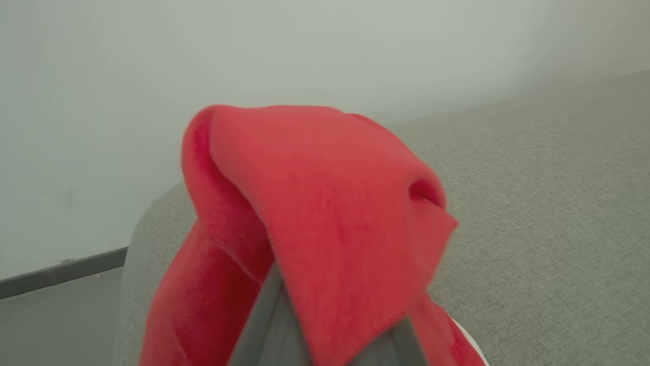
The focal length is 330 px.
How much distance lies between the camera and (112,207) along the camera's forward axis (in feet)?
1.933

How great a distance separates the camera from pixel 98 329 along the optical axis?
579 mm

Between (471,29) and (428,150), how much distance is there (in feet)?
1.224

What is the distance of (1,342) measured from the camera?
0.559m

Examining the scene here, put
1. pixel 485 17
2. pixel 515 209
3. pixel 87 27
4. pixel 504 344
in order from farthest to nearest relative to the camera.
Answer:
pixel 485 17 > pixel 87 27 > pixel 515 209 > pixel 504 344

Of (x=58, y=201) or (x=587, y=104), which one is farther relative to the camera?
(x=58, y=201)

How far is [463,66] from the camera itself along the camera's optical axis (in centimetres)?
64.4

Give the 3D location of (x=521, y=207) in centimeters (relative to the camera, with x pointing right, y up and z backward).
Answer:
(16.6, -2.1, -28.3)

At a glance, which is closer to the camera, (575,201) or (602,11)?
(575,201)

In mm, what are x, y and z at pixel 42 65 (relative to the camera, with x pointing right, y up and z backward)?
(-376, 158, -429)

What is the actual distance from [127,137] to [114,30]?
16.1 cm

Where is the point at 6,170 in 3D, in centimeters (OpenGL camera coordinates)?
(-49.6, 2.1, -48.8)

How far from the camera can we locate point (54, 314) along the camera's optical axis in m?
0.604

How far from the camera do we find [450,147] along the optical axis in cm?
35.3

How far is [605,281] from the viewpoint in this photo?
22.7 centimetres

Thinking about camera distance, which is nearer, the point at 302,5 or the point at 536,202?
the point at 536,202

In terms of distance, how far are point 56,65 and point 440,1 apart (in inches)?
22.52

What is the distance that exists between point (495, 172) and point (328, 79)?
344mm

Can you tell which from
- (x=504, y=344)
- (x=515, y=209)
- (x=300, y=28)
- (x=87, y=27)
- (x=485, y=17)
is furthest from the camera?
(x=485, y=17)

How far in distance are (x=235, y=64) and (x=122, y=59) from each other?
0.155 meters

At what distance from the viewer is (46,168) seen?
507mm

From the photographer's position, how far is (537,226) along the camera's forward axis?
265 millimetres

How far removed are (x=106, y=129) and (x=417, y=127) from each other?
461 mm
